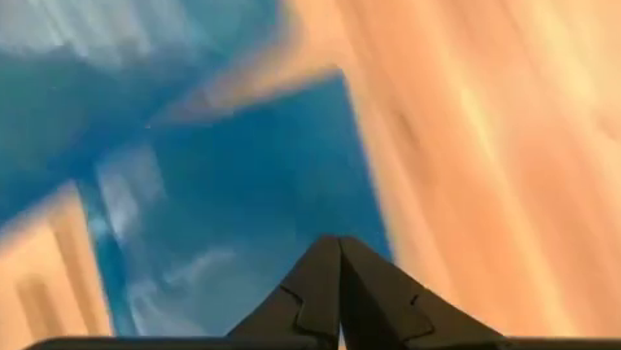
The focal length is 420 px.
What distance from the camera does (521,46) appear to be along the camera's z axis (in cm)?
21.1

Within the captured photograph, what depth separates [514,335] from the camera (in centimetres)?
21.1

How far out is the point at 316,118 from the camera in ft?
0.76

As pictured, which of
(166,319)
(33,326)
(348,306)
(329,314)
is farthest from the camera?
(33,326)

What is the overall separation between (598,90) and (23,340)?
0.37 m

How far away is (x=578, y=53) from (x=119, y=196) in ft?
0.86

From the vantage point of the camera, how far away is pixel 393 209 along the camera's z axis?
22.4cm

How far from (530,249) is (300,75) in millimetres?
149

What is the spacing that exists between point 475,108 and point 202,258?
0.17 metres

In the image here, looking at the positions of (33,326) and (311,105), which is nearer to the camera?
(311,105)

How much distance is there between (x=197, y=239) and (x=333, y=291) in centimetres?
18.6

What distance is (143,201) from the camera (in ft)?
0.83

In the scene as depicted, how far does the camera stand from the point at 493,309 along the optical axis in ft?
0.70

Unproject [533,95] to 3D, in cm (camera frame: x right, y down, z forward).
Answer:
(11.0, -3.9, 21.0)

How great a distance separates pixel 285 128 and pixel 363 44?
62 mm

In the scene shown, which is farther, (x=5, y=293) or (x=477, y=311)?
(x=5, y=293)

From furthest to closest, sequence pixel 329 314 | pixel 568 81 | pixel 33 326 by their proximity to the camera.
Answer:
pixel 33 326 → pixel 568 81 → pixel 329 314

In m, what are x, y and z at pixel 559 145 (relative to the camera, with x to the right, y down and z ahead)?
(0.121, -0.014, 0.207)

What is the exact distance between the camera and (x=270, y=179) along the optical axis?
0.23 m

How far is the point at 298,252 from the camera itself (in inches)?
9.08

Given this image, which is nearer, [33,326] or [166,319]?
[166,319]

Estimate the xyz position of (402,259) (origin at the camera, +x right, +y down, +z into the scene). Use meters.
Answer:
(0.048, 0.045, 0.222)

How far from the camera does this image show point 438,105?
21.9 cm
